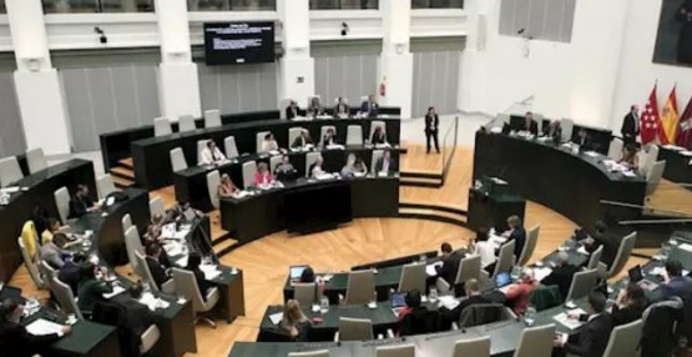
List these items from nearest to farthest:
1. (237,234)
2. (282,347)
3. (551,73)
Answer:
1. (282,347)
2. (237,234)
3. (551,73)

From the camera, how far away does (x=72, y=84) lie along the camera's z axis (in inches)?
623

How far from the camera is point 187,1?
1713cm

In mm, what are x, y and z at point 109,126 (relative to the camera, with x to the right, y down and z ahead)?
(-6684, -1458, 16621)

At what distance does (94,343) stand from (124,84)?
11988 millimetres

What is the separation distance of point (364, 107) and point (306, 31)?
3.72m

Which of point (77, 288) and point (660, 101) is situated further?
point (660, 101)

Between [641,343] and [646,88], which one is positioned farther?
[646,88]

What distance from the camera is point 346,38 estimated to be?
63.0ft

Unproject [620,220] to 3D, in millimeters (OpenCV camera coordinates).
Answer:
(4974, 757, 10477)

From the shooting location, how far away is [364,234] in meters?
12.5

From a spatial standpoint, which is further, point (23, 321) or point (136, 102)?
point (136, 102)

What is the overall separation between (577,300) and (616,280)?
8.99 feet

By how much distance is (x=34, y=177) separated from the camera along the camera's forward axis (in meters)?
11.1

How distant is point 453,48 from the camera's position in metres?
21.2

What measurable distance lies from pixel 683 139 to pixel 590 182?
442 cm

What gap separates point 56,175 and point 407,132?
10868 millimetres

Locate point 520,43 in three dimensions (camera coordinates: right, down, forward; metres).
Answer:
(5.81, -4.50, 19.38)

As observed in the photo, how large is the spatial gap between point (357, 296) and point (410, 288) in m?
0.77

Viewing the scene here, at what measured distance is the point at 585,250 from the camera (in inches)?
345

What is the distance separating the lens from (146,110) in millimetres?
16988

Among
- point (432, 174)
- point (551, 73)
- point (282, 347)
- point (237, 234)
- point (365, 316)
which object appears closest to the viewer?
point (282, 347)

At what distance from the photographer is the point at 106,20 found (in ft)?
52.2
